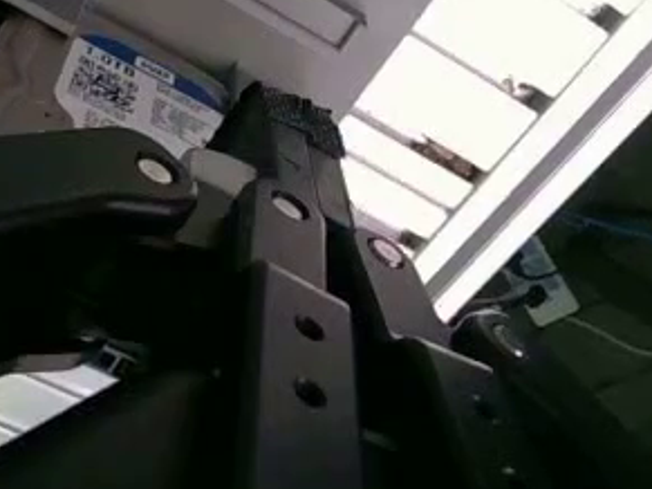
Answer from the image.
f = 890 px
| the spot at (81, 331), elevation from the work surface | 23 centimetres |
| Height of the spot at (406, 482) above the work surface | 26 centimetres |
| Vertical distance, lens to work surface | 32 centimetres |
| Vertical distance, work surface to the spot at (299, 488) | 27 centimetres |
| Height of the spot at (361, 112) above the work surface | 0 centimetres |
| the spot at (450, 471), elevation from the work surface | 26 centimetres |
